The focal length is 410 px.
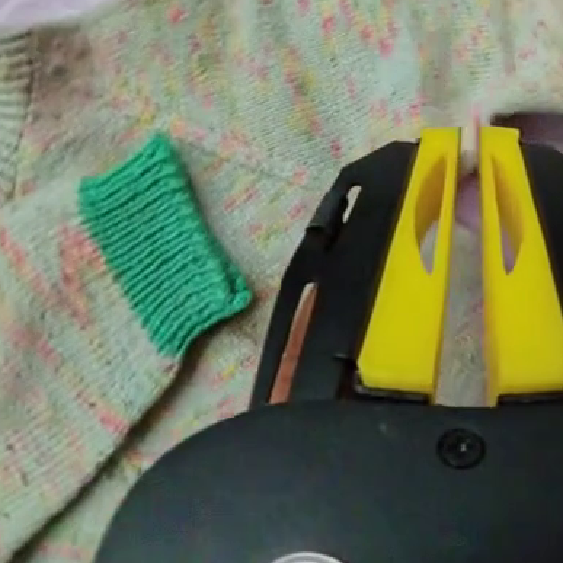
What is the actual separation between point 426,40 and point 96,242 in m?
0.182

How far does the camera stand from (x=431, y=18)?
17.2 cm

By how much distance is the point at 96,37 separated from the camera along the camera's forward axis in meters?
0.174

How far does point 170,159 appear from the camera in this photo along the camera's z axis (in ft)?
0.557

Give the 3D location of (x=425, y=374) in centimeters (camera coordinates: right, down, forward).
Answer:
(2.3, 1.7, 6.8)

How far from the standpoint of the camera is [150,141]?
0.168m

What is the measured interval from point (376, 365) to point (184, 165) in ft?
0.462

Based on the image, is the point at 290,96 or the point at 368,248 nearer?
the point at 368,248

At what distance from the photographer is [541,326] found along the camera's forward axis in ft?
0.212

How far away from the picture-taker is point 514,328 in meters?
0.066

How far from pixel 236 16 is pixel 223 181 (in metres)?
0.081

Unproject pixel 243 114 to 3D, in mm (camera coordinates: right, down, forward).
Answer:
(-21, -75, 185)

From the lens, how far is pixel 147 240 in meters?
0.171

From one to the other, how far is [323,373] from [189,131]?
0.145 meters

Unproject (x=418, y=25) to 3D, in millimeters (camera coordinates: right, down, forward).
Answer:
(64, -129, 173)

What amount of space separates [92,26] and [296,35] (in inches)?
4.11

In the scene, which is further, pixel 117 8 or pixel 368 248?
pixel 117 8

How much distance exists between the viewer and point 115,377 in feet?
0.595

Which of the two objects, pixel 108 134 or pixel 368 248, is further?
pixel 108 134

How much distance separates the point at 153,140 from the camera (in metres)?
0.168

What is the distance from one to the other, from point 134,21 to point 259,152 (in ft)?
0.300
